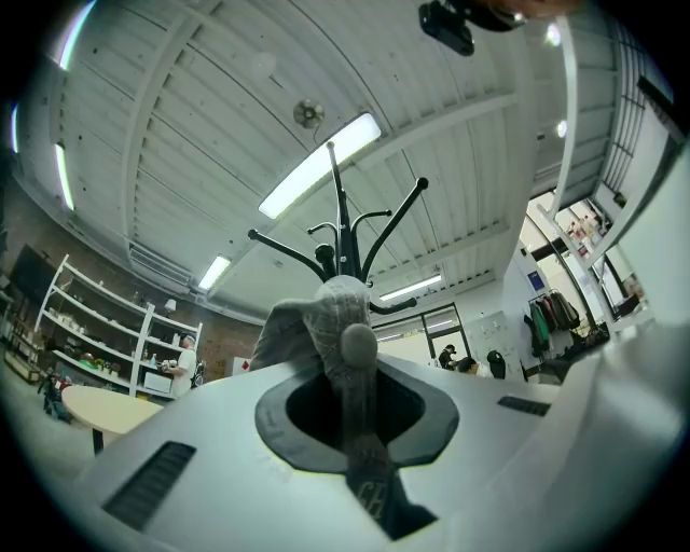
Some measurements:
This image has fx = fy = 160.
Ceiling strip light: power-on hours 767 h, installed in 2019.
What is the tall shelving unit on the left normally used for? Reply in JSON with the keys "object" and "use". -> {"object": "shelving unit", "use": "storing and organising items"}
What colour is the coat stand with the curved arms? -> The coat stand is black.
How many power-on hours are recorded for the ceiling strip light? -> 767 h
which is deeper the rack at [342, 233] or the cap at [329, 323]
Answer in JSON. -> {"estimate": "rack"}
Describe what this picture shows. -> A fisheye view looks up from a pale surface at a coat stand with fabric hanging on it, in a large room with a ribbed ceiling, strip lights, shelves and a few people.
